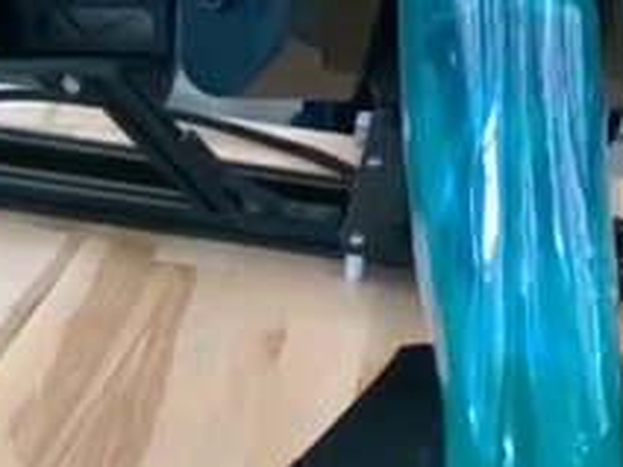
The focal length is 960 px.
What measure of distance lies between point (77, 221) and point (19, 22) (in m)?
0.44

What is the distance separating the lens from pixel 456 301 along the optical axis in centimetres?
9.1

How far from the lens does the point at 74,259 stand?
22.76 inches

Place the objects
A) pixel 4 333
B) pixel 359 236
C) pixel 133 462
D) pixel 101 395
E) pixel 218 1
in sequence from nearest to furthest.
pixel 218 1 < pixel 133 462 < pixel 101 395 < pixel 4 333 < pixel 359 236

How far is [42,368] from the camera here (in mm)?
494

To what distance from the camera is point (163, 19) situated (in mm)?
185

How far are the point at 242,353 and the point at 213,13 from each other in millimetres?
369

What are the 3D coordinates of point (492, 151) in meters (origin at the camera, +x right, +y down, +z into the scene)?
(0.018, -0.008, 0.093)

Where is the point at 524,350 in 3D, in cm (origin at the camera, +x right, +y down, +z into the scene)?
(2.0, 1.1, 8.6)

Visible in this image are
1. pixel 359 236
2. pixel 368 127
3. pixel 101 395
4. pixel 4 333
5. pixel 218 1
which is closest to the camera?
pixel 218 1

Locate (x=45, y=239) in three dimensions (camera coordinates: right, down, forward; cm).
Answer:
(-15.6, 0.3, 59.4)

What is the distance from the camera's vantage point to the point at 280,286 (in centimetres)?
57.2

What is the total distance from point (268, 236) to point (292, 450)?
0.586 ft

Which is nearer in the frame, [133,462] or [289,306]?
[133,462]

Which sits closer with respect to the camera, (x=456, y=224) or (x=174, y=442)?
(x=456, y=224)

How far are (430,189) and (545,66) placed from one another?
0.02m

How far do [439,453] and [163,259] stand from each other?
1.685 ft

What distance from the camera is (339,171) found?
67.6 cm

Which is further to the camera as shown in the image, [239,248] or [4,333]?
[239,248]

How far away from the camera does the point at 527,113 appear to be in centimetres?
9.3

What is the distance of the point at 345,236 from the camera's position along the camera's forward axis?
58.0cm

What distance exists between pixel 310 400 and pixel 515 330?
406 millimetres

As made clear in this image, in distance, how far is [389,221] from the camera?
59.3 cm
